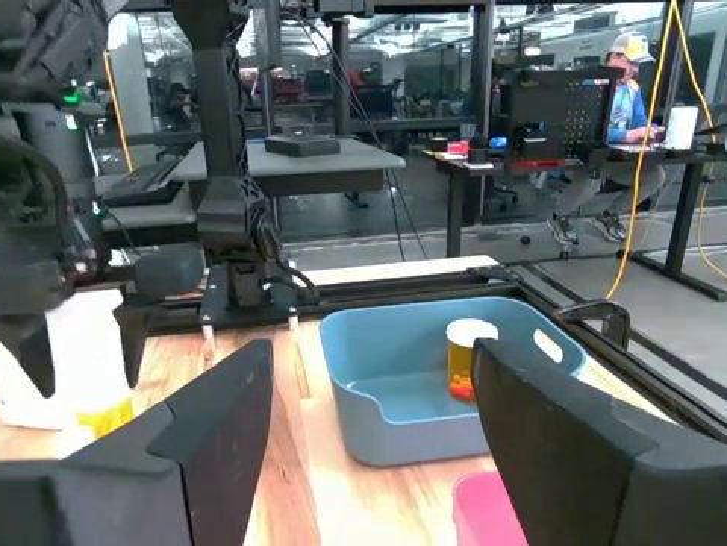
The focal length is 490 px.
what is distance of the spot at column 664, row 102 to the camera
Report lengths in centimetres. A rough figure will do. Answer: 280 cm
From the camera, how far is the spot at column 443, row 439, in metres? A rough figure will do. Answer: 0.38 m
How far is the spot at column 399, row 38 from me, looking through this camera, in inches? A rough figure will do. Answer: 135 in
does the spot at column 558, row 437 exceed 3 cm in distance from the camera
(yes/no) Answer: yes
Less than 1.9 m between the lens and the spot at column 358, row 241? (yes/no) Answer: no
